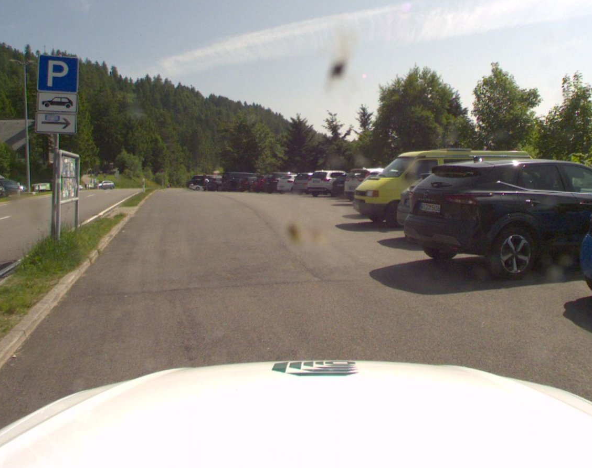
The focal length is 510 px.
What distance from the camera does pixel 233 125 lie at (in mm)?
59491

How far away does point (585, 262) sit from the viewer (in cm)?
568

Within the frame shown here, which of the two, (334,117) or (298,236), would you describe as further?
(334,117)

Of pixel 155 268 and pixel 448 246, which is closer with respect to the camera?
pixel 448 246

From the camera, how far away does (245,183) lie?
151 feet

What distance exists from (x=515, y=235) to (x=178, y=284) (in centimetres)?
452

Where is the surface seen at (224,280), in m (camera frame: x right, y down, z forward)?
(-0.99, 0.61, 7.20)

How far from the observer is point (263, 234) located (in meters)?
11.9

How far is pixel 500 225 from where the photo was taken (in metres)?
6.64

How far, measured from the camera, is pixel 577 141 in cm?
1785

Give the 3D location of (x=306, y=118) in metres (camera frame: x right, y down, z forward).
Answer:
(1.02, -11.97, 52.28)

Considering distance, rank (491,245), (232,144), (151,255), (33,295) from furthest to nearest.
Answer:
(232,144) → (151,255) → (491,245) → (33,295)

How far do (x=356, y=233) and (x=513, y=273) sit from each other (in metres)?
5.25

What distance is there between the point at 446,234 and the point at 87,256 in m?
5.76

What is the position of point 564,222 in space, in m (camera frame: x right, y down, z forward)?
(3.77, -0.17, 7.12)

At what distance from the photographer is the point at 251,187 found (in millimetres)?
46154

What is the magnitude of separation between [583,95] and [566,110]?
3.45 feet

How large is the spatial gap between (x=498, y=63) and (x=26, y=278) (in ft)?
107

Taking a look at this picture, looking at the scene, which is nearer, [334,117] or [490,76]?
[490,76]

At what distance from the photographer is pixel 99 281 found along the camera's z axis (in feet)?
24.3

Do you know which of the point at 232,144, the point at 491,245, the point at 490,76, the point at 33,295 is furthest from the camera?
the point at 232,144

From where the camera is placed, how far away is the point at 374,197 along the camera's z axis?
12.9m

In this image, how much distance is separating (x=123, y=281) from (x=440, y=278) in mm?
4376
